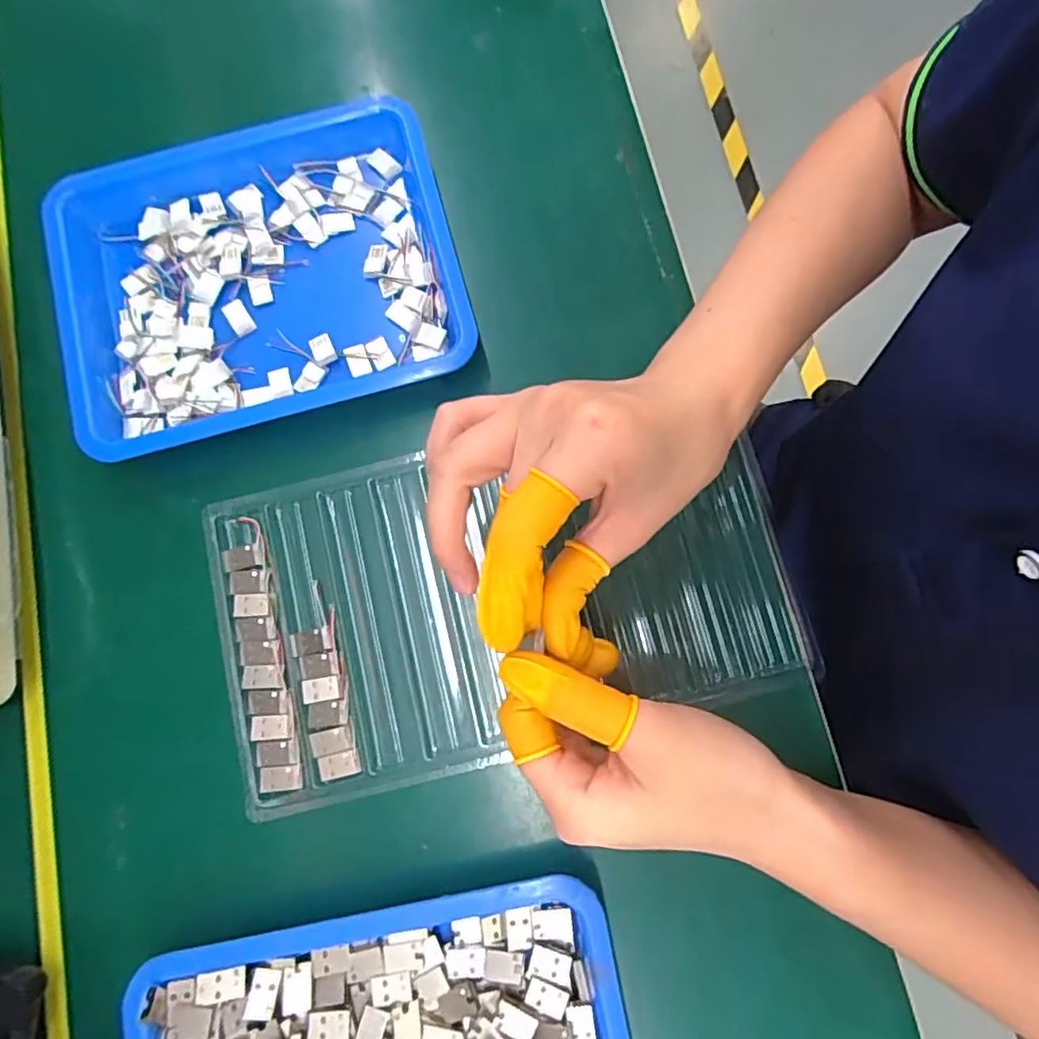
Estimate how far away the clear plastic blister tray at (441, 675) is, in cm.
31.6
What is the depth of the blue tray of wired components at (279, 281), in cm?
34.1
